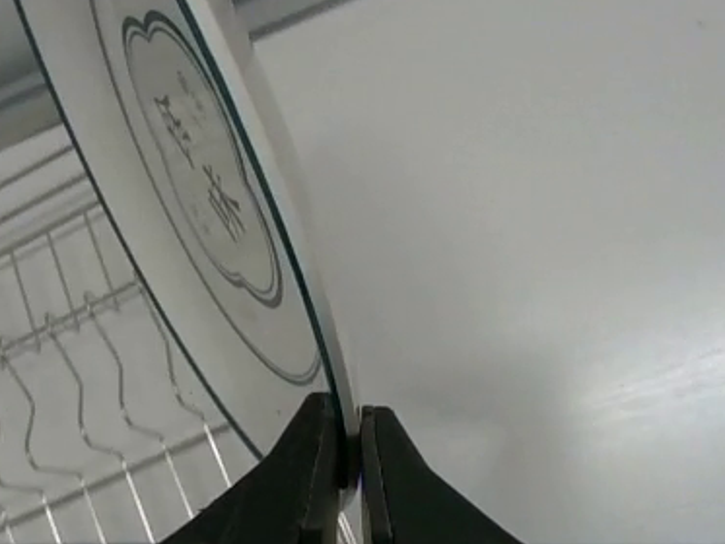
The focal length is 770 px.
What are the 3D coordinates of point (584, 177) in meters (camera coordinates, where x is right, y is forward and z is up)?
(0.131, 0.457, 0.056)

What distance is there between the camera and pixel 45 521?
1.618ft

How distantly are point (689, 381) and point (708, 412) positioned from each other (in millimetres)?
20

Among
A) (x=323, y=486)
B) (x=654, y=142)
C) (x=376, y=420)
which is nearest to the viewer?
(x=323, y=486)

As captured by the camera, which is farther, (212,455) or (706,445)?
(212,455)

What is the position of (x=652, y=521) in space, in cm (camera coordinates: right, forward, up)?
(16.0, 41.5, -13.8)

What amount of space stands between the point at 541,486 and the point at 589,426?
44 millimetres

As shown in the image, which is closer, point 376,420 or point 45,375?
point 376,420

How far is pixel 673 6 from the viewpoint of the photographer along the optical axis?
464 millimetres

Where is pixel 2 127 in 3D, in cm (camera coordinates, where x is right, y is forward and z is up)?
(-26.2, 55.9, 10.5)

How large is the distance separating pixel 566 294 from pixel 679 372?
0.248ft

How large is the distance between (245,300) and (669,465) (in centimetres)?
32.2

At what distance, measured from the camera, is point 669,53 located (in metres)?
0.460

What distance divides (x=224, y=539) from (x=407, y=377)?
382mm

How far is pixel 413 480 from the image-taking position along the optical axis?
3.91 inches

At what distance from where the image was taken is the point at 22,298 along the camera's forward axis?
524 millimetres

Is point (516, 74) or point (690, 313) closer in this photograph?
point (690, 313)

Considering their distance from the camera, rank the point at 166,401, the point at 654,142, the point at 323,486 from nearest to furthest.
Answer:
1. the point at 323,486
2. the point at 654,142
3. the point at 166,401

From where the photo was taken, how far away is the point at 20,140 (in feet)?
1.813

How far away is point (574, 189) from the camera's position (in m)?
0.457

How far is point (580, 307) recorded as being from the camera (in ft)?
1.458

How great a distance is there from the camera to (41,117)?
553 mm

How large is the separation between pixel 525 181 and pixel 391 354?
0.433ft
